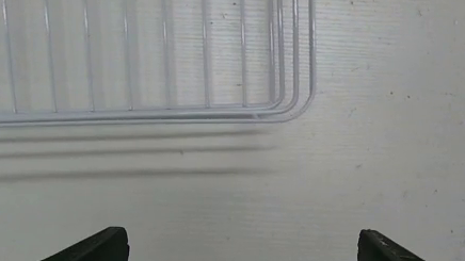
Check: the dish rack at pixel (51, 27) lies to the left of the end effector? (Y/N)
Y
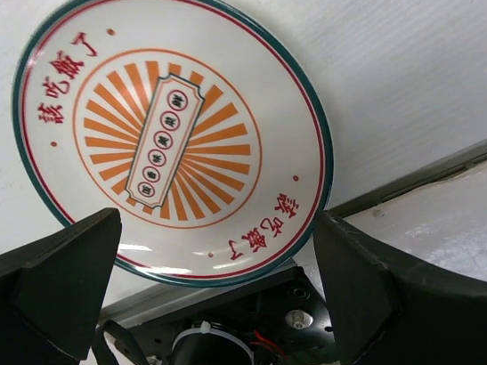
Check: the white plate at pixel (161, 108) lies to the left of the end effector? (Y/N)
Y
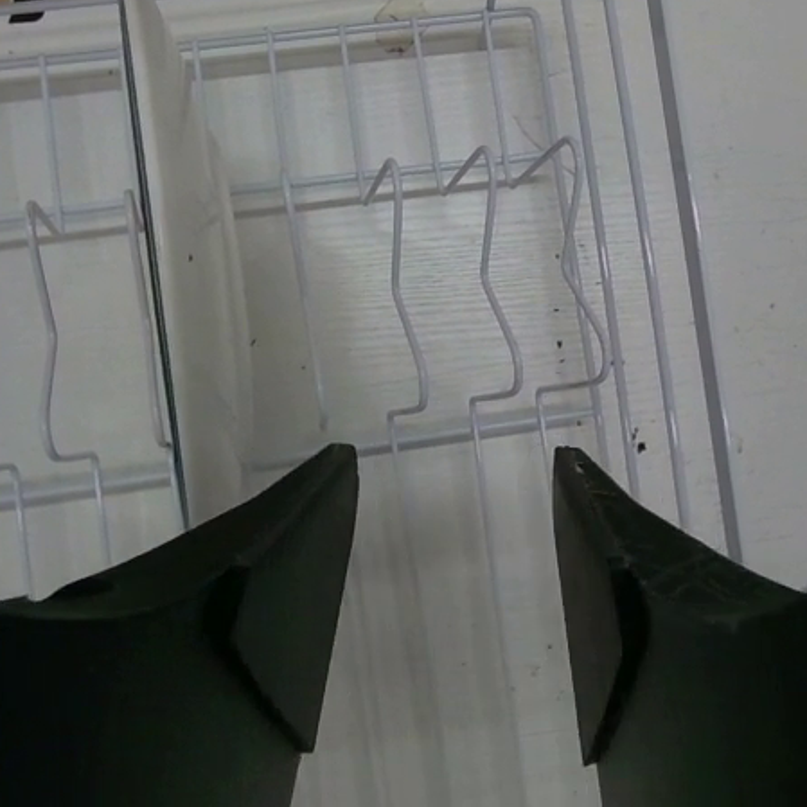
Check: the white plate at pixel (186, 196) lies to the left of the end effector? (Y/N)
Y
